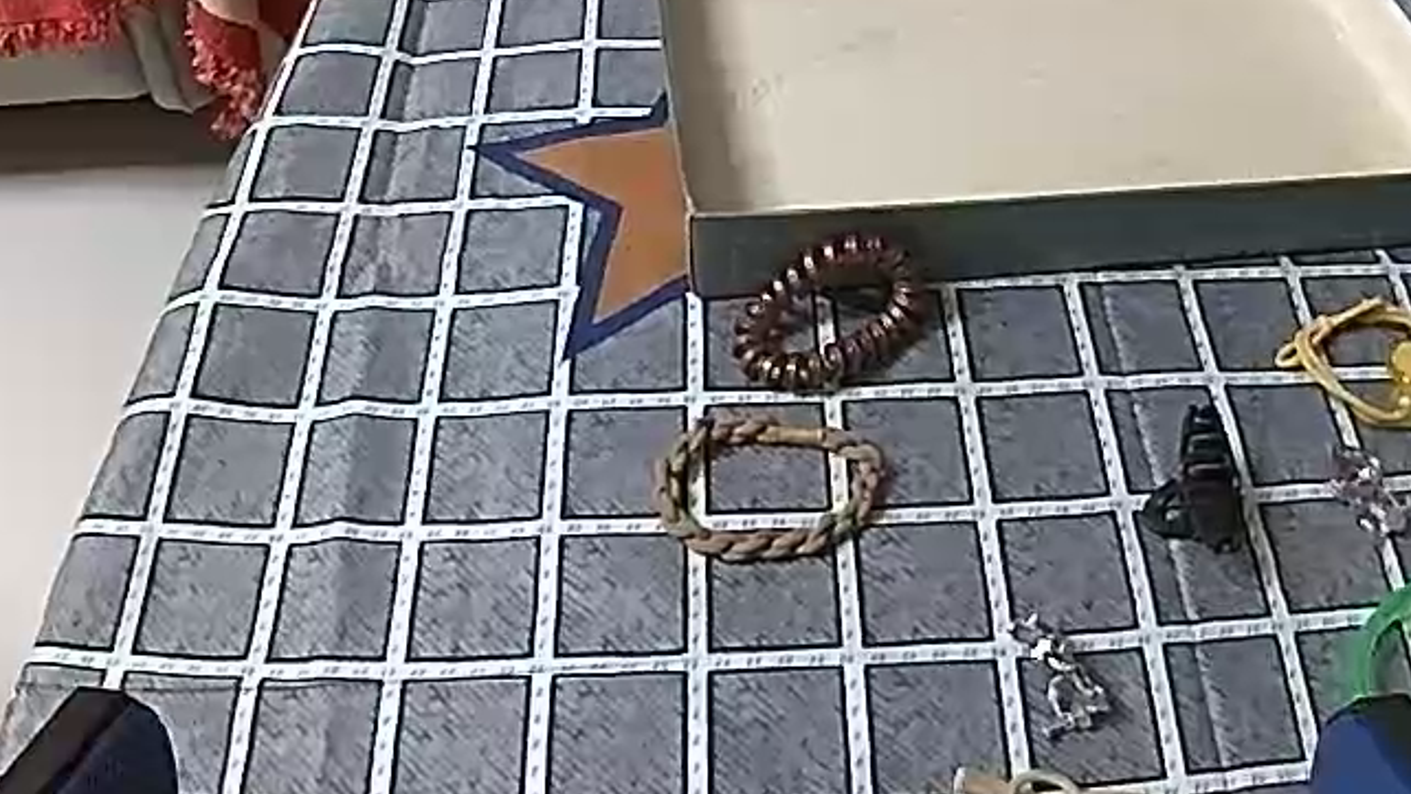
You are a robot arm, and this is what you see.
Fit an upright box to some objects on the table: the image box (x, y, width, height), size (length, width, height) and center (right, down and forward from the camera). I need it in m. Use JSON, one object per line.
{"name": "black claw clip", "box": [1138, 402, 108, 152], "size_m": [0.029, 0.025, 0.022], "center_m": [0.136, 0.029, 0.354]}
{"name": "brown braided bracelet", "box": [734, 233, 198, 163], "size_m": [0.053, 0.035, 0.026], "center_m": [0.037, -0.023, 0.395]}

